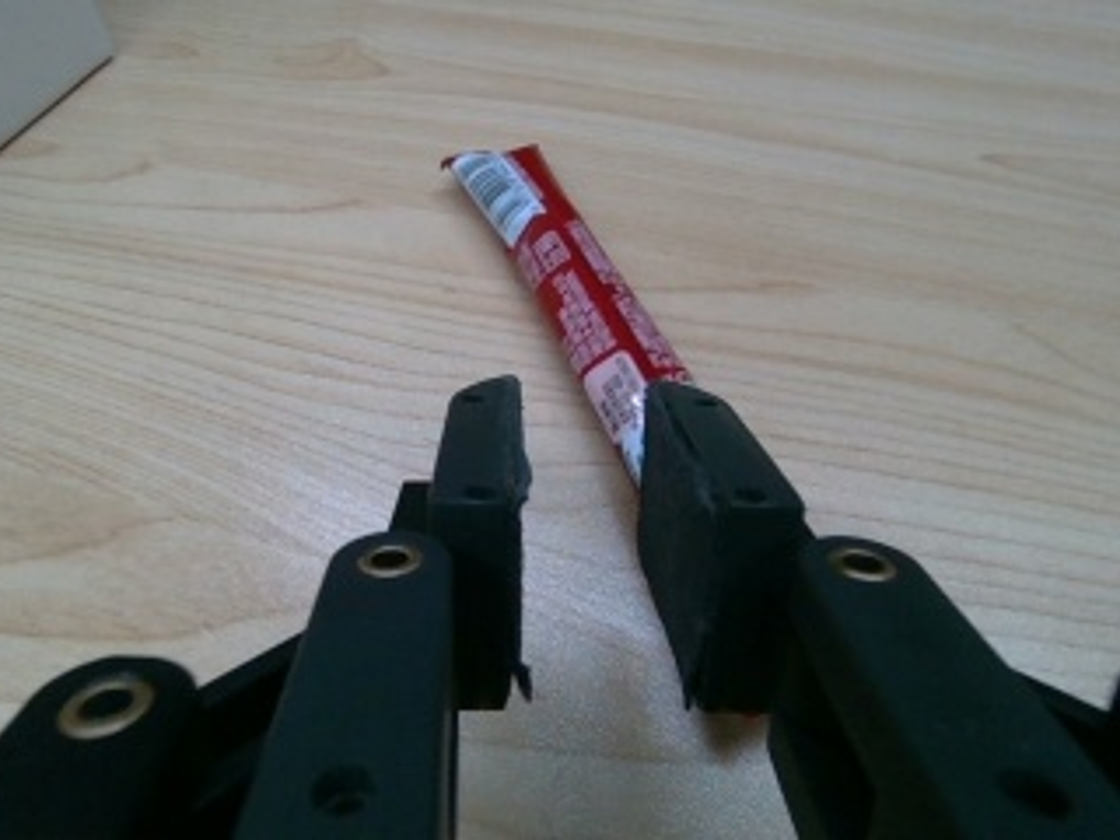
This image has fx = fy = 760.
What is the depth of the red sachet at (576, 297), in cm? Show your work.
Actual size ≈ 1.7 cm
Endpoints: (549, 314), (618, 272)
Apparent size = √((618 - 549)² + (314 - 272)²) = 81 px
Depth = focal length · actual size / apparent size = 760 · 1.7 / 81 = 16.0 cm
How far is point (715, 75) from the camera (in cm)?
23.1
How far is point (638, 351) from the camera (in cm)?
14.4
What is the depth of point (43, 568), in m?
0.14
